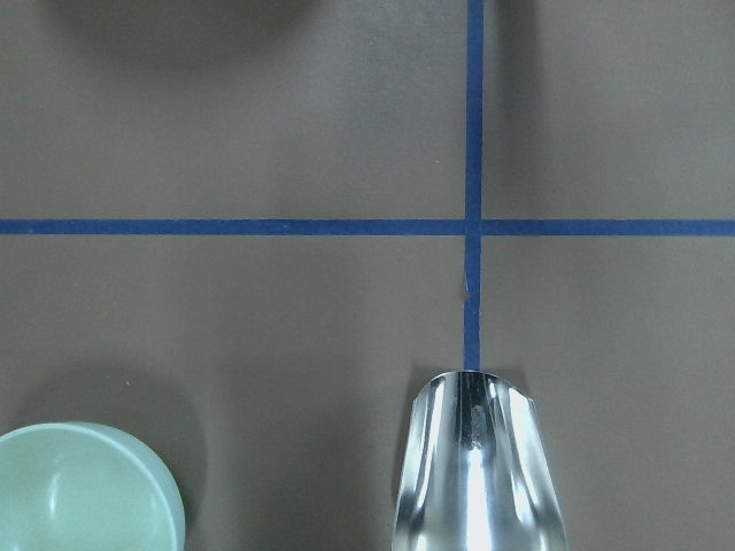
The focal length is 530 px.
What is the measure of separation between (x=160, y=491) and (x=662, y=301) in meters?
0.323

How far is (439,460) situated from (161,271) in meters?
0.211

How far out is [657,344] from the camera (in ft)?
1.069

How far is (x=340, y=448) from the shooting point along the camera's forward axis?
336mm

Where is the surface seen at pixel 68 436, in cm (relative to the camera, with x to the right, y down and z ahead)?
(-19.1, 10.4, 33.7)

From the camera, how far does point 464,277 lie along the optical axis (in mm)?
333

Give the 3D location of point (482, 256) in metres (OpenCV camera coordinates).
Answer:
(0.071, -0.011, 0.333)

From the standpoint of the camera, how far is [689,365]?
325 mm

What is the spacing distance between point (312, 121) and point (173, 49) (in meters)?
0.103

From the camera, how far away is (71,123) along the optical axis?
13.75 inches

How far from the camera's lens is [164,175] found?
345 mm

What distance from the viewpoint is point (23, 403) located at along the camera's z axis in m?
0.349

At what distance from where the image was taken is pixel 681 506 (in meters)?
0.324

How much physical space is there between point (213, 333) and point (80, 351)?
0.089 meters

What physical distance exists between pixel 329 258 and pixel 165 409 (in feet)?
0.472

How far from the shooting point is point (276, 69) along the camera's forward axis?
342 mm

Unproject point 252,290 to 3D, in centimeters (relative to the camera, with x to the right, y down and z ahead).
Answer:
(-7.5, 1.1, 34.1)

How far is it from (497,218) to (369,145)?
0.093 metres
